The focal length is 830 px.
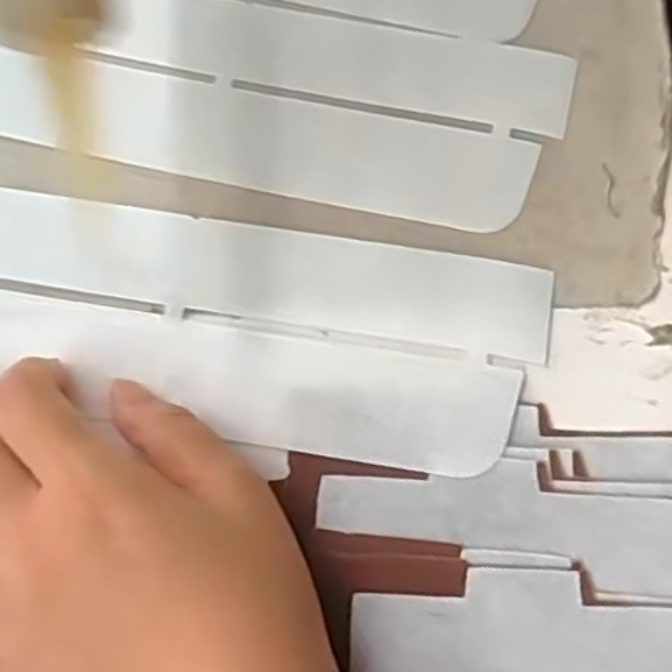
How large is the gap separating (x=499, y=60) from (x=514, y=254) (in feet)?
0.23

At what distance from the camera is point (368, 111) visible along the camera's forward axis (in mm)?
283

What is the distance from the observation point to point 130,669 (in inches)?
7.46

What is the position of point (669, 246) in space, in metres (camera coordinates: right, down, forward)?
(0.105, -0.028, 0.263)

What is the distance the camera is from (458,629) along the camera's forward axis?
0.23m

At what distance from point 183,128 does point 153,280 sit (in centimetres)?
5.6

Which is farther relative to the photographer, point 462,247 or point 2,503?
point 462,247

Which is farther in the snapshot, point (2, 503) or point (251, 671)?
point (2, 503)

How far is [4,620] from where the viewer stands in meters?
0.20

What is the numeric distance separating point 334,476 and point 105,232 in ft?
0.35

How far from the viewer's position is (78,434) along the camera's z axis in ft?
0.69

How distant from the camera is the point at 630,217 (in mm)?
267

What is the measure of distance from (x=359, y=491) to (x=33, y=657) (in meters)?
0.10

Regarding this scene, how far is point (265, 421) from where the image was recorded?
252 millimetres

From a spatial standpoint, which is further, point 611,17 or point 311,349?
point 611,17

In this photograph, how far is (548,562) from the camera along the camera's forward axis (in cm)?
23.4

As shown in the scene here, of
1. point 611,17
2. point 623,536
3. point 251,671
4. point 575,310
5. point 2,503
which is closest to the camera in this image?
point 251,671

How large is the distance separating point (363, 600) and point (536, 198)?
137 mm

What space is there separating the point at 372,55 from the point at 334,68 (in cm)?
1.4

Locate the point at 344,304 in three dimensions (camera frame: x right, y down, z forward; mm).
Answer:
(3, -10, 260)

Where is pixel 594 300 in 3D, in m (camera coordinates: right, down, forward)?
(0.081, -0.011, 0.261)

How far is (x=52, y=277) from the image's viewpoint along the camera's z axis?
0.27 meters

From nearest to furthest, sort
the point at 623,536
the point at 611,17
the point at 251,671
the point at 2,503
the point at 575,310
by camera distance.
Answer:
the point at 251,671 → the point at 2,503 → the point at 623,536 → the point at 575,310 → the point at 611,17
